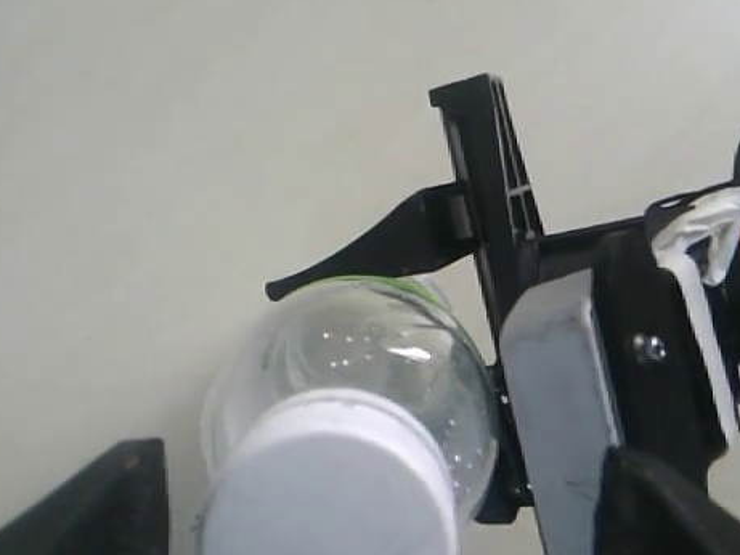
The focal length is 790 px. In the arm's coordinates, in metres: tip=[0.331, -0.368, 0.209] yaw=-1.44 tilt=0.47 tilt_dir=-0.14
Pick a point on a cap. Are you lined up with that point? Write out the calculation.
Cap: at (328, 528)
Where the gripper would land: (390, 496)
Gap right in the picture ≈ -0.010 m
Gap up in the picture ≈ -0.005 m
Picture right, in the arm's axes = (cos(yaw), sin(yaw)) = (cos(-1.44), sin(-1.44)) = (0.130, -0.991)
Picture up, in the arm's axes = (-sin(yaw), cos(yaw)) = (0.991, 0.130)
Move = gap right * picture right + gap up * picture up = -0.010 * (0.130, -0.991) + (-0.005) * (0.991, 0.130) = (-0.006, 0.009) m
Target = tip + move = (0.331, -0.368) + (-0.006, 0.009) = (0.325, -0.359) m
Distance to move = sqrt((-0.006)^2 + 0.009^2) = 0.011 m
Lined up (within 0.02 m)? 0.011 < 0.02, so yes
